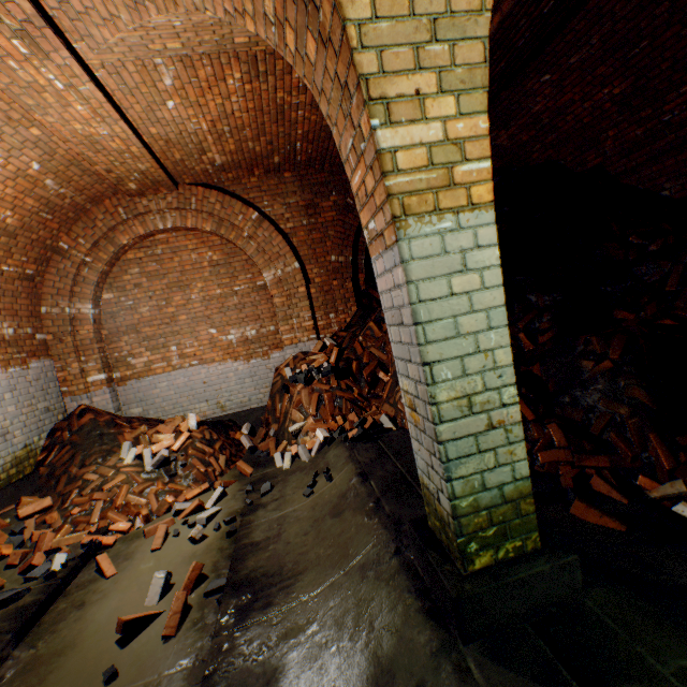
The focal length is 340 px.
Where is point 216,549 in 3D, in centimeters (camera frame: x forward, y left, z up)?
(343, 127, -205)

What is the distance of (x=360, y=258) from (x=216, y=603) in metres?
5.67

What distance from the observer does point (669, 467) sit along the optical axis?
2828 mm

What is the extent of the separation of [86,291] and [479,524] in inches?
275

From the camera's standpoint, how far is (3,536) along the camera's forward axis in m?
3.88

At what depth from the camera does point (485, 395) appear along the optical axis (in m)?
1.59

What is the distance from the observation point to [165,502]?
441 cm

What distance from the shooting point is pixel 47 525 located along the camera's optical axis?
161 inches

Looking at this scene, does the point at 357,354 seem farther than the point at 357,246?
No

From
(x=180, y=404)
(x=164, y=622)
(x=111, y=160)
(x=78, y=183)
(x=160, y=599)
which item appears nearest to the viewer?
(x=164, y=622)

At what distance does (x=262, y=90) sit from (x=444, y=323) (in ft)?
13.7

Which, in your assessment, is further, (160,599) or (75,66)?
(75,66)

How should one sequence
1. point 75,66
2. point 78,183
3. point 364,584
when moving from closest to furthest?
point 364,584, point 75,66, point 78,183

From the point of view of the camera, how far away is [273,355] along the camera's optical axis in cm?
689

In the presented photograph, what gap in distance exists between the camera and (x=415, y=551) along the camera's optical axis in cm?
202

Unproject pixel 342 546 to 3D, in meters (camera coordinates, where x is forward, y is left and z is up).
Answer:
(2.60, 0.00, -1.54)

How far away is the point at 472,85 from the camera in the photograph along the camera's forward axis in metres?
1.45

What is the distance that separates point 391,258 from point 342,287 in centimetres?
506

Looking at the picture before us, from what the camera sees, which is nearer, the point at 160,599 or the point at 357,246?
the point at 160,599

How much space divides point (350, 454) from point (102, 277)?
5.53m

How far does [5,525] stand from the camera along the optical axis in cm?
402

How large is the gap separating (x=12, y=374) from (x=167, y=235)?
3257 millimetres

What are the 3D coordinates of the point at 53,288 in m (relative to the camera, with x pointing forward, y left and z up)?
(5.79, 4.89, 0.93)
